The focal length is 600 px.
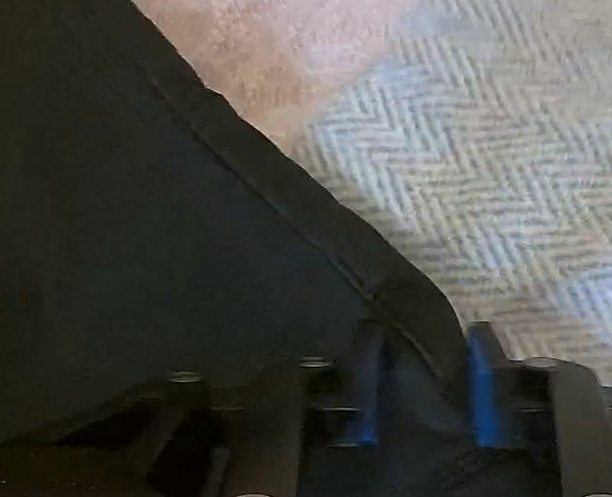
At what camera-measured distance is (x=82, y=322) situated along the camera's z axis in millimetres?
153

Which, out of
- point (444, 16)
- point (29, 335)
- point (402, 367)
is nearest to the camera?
point (402, 367)

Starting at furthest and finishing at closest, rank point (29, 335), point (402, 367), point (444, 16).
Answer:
point (444, 16)
point (29, 335)
point (402, 367)

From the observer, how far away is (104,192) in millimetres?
159

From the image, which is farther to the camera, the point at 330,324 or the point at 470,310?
the point at 470,310

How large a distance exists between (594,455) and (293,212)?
9.3 centimetres

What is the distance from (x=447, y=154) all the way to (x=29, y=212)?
0.422 feet

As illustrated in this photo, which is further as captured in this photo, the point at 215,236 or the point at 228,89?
the point at 228,89

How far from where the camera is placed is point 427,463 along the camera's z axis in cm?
12.2

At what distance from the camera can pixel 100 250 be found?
0.155 meters

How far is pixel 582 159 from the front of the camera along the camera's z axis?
0.546ft

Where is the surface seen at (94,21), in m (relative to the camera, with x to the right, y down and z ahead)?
(-0.072, -0.070, 0.176)

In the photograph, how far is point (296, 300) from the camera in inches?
5.45

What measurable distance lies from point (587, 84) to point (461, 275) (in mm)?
75

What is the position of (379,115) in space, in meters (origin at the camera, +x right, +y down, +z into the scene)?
(0.023, -0.043, 0.188)

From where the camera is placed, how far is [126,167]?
159mm

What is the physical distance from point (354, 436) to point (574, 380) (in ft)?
0.121

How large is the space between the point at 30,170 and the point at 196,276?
0.221 feet

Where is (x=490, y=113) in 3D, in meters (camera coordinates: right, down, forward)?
(0.057, -0.042, 0.178)

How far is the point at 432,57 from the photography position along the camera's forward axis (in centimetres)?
18.7

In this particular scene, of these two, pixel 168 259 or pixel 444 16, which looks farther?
pixel 444 16

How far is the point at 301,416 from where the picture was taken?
8.5 centimetres
